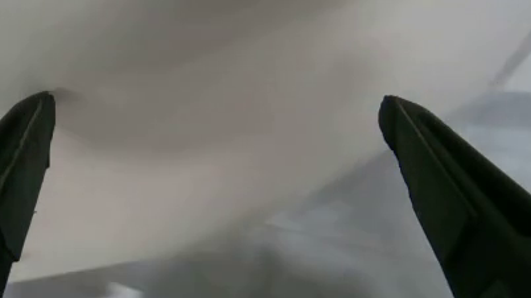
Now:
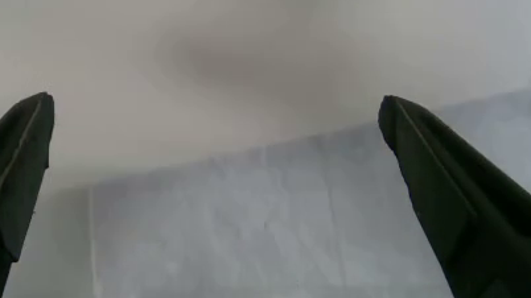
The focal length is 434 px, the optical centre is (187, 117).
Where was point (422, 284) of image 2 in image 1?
[331, 225]
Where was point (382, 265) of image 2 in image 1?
[303, 201]
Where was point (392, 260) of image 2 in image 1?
[314, 199]
